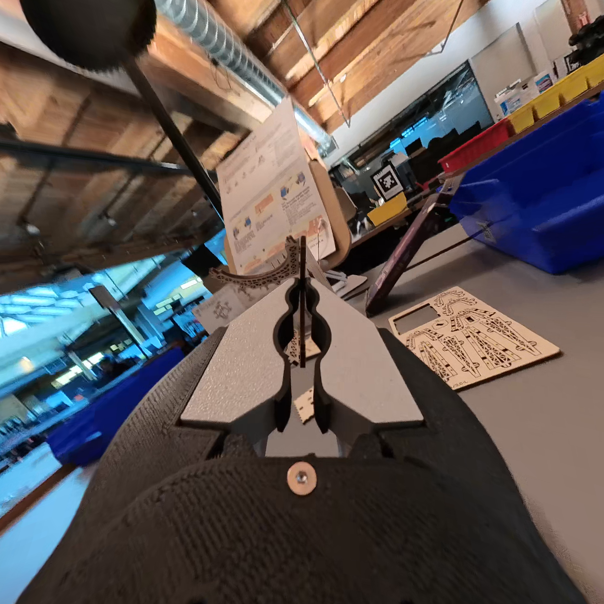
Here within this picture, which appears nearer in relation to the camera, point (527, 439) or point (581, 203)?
point (527, 439)

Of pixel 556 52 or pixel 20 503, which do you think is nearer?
pixel 20 503

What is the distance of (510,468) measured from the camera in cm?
12.0

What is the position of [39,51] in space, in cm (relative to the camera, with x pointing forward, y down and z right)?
(125.0, -123.8, -129.7)

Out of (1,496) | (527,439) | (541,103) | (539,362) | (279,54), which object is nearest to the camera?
(527,439)

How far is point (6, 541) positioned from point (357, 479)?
73.8 centimetres

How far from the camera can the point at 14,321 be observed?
4.772m

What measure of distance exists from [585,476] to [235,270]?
65.3 cm

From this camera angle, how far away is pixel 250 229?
636 mm

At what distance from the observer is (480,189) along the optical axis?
251 mm

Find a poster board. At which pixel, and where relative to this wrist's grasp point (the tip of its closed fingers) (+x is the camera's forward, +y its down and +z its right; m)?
(277, 202), offset (0.432, -0.215, -0.056)

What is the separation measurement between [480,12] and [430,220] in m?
8.012

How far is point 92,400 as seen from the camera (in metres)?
3.489

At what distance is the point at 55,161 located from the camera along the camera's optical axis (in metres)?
3.182

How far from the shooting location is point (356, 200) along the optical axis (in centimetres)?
223.1

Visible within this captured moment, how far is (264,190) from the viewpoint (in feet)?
2.018

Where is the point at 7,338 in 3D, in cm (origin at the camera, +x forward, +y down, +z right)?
(468.5, 67.8, -544.1)
